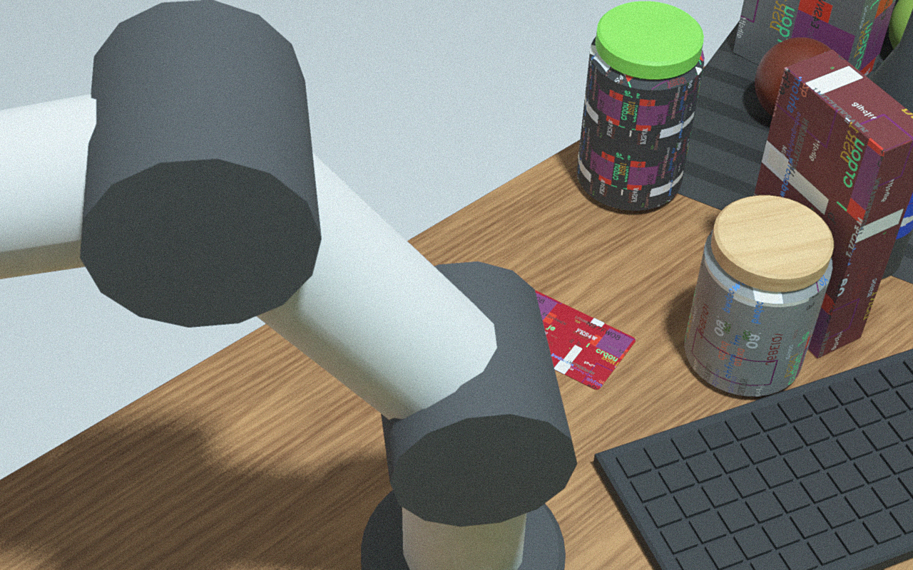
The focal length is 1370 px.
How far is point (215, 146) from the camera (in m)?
0.48
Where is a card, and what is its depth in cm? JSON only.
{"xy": [582, 343], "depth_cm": 91.3}
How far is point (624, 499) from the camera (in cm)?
81.3
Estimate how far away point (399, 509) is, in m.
0.78
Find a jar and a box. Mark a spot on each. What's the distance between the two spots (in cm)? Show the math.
Jar: pixel (640, 105), depth ≈ 92.3 cm
Box: pixel (842, 179), depth ≈ 81.7 cm
Difference across the image ≈ 12.2 cm
Depth difference = 92.3 - 81.7 = 10.6 cm
Distance = sqrt(difference across the image^2 + depth difference^2) = sqrt(12.2^2 + 10.6^2) = 16.2 cm
